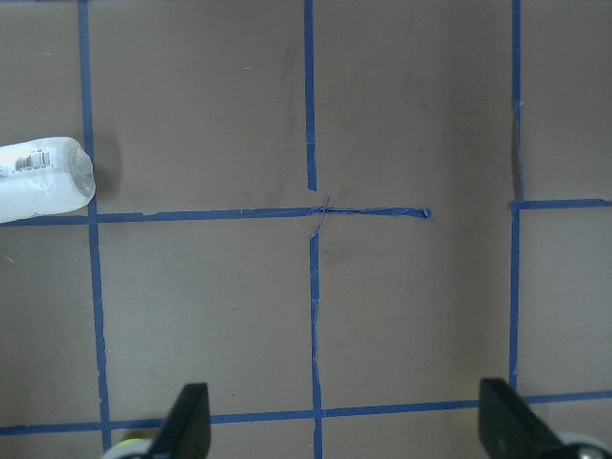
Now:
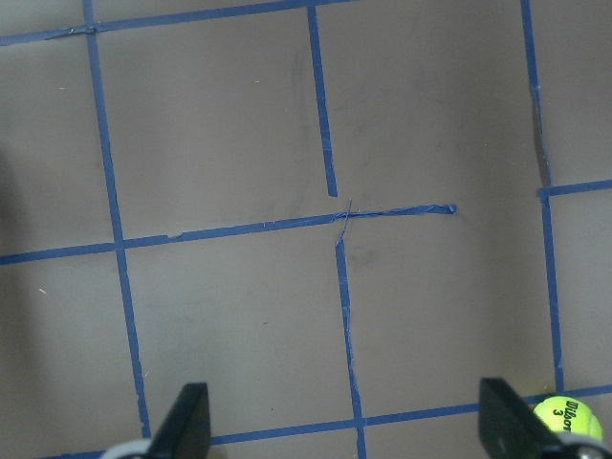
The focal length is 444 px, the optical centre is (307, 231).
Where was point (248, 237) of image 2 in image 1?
[224, 223]
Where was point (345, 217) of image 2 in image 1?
[322, 212]
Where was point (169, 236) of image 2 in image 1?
[145, 214]
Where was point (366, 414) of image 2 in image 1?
[325, 406]
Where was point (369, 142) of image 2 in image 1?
[353, 140]
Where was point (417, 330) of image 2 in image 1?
[382, 328]
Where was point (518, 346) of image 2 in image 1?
[477, 351]
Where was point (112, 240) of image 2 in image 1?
[85, 213]
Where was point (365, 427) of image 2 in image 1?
[323, 419]
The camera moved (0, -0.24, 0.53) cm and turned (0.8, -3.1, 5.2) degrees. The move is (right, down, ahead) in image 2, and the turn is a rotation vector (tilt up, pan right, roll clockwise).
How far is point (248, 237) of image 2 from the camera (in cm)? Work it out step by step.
In image 1: (224, 223)
Lens distortion: small
Corrected for the turn = (224, 223) rotated by (-0.8, 3.1, -5.2) degrees = (249, 236)
Disparity in x = 249 - 248 = 1 px, too small to triangulate
Depth by eye: about 49.8 cm
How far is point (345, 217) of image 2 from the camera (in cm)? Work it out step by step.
In image 1: (322, 212)
Lens distortion: small
Corrected for the turn = (322, 212) rotated by (-0.8, 3.1, -5.2) degrees = (345, 216)
Disparity in y = 216 - 217 = -1 px, too small to triangulate
Depth by eye: about 49.8 cm
